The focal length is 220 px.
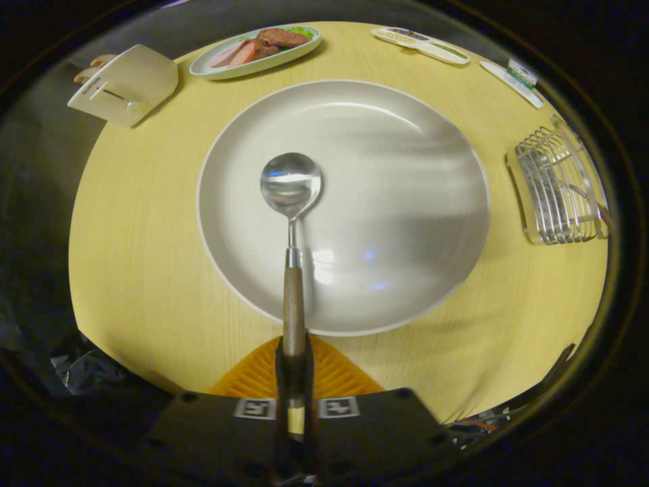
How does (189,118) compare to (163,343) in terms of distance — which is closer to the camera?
(163,343)

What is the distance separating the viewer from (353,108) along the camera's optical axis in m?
0.16

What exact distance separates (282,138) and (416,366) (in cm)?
24.1

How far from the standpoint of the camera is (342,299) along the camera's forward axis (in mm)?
145

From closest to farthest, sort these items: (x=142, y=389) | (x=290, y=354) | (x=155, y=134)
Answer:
1. (x=290, y=354)
2. (x=142, y=389)
3. (x=155, y=134)

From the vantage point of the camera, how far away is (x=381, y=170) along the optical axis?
0.16 meters

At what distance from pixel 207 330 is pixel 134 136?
0.35 meters

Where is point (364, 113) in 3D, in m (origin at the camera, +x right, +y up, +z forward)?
(0.038, 0.127, 0.158)

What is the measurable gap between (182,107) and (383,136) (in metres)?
0.27

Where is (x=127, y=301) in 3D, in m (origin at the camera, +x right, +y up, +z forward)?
(-0.232, -0.078, 0.177)

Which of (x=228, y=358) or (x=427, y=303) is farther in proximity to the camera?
(x=228, y=358)

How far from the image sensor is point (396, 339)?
14.8 centimetres

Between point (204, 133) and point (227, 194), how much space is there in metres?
0.11

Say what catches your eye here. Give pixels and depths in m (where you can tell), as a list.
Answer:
- orange ribbed mat (333,376): 0.088 m
- wire cutlery holder (559,189)
- big white plate (433,134): 0.142 m
- spoon (290,202): 0.152 m
- white toaster (126,84)

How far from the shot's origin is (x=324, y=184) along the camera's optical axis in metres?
0.16

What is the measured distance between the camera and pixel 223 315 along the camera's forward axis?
0.16 meters

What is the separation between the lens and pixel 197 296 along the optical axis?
16.8 centimetres

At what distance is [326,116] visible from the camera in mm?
162
